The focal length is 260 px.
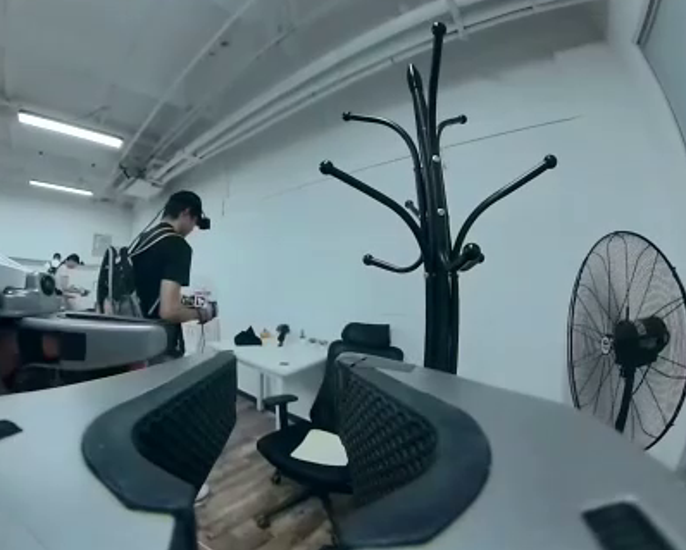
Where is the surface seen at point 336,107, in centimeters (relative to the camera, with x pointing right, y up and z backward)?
(-0.1, 146.3, -200.1)

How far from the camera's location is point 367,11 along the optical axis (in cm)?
146.6

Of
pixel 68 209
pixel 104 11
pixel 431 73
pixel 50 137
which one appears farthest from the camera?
pixel 68 209

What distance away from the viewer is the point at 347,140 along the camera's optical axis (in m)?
1.96

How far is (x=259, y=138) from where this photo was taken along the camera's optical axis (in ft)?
8.28

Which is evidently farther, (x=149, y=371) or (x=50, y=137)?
(x=50, y=137)

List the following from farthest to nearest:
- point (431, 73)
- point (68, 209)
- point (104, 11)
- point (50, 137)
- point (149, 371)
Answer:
point (68, 209), point (50, 137), point (104, 11), point (431, 73), point (149, 371)

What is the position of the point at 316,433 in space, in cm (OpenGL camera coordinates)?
(-12.0, -91.5, -142.3)

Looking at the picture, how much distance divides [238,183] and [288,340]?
184.0 centimetres

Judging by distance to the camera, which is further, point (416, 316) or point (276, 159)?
point (276, 159)

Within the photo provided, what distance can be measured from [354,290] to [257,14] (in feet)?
8.29

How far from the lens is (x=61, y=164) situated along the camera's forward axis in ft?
8.91

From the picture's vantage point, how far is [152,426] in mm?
51

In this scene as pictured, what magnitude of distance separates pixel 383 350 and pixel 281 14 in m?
2.77

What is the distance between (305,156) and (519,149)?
1.68m

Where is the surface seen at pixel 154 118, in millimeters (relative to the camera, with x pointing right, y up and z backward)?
(-2504, 2078, -2466)

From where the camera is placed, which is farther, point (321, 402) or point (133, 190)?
point (133, 190)

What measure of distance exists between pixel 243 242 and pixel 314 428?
6.276 ft

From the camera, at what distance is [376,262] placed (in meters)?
0.49

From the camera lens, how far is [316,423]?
167.4 cm

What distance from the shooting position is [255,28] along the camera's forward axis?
5.295ft

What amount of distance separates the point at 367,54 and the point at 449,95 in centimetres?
63.6

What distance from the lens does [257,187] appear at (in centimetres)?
252.2
